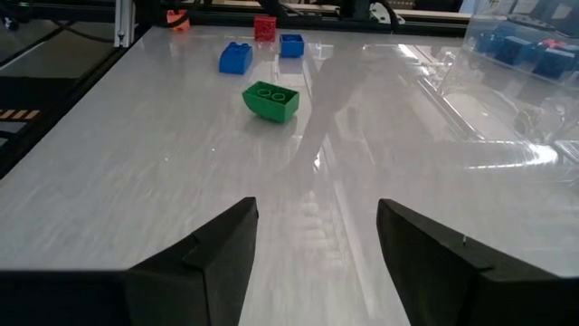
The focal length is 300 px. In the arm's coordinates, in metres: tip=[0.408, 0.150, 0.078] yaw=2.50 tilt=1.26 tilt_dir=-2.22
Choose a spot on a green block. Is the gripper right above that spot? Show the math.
Green block: at (270, 100)
Where the gripper would land: (303, 310)
Error right in the image ≈ -0.026 m
Error up in the image ≈ 0.182 m
Image right, in the arm's axes = (cos(yaw), sin(yaw)) = (cos(2.50), sin(2.50)) = (-0.801, 0.598)
Image up, in the arm's axes = (-sin(yaw), cos(yaw)) = (-0.598, -0.801)
Move = error right × image right + error up × image up = -0.026 × (-0.801, 0.598) + 0.182 × (-0.598, -0.801) = (-0.088, -0.161) m
New position = tip + move = (0.408, 0.150) + (-0.088, -0.161) = (0.320, -0.011) m
Length of the move = √((-0.088)² + (-0.161)²) = 0.183 m
Lined up (within 0.02 m)? 0.183 ≥ 0.02, so no
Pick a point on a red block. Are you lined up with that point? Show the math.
Red block: at (263, 26)
Where the gripper would land: (303, 310)
Error right in the image ≈ -0.049 m
Error up in the image ≈ 0.408 m
Image right, in the arm's axes = (cos(yaw), sin(yaw)) = (cos(2.50), sin(2.50)) = (-0.801, 0.598)
Image up, in the arm's axes = (-sin(yaw), cos(yaw)) = (-0.598, -0.801)
Move = error right × image right + error up × image up = -0.049 × (-0.801, 0.598) + 0.408 × (-0.598, -0.801) = (-0.205, -0.356) m
New position = tip + move = (0.408, 0.150) + (-0.205, -0.356) = (0.203, -0.206) m
Length of the move = √((-0.205)² + (-0.356)²) = 0.411 m
Lined up (within 0.02 m)? 0.411 ≥ 0.02, so no
